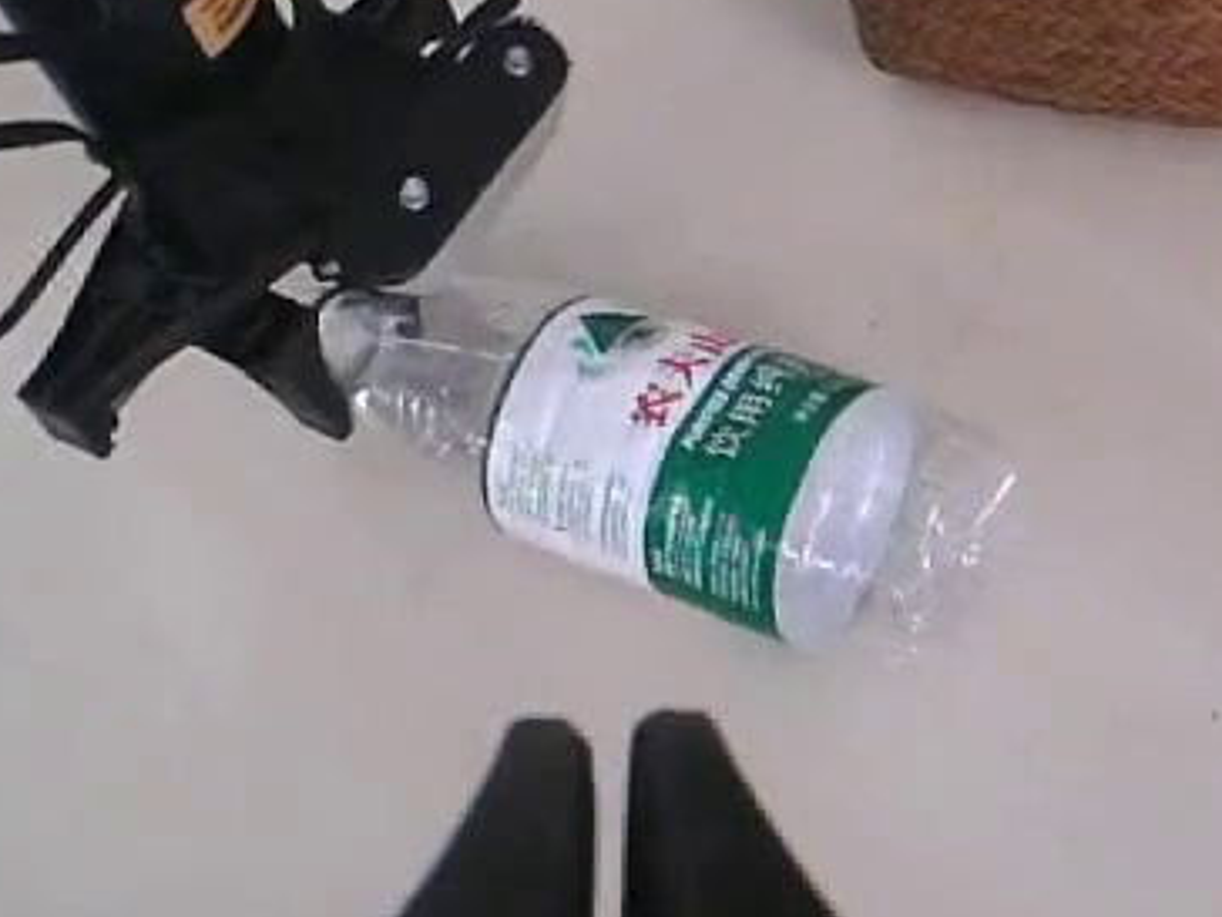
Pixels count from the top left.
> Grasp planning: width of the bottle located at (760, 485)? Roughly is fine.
A grasp on the bottle located at (760, 485) requires a jaw opening of about 6 cm.
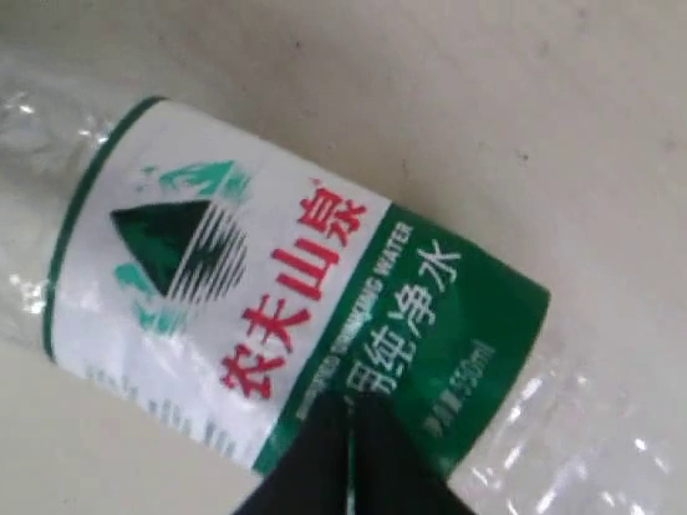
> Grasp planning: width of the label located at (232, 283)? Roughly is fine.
A grasp on the label located at (232, 283) requires a jaw opening of about 6 cm.
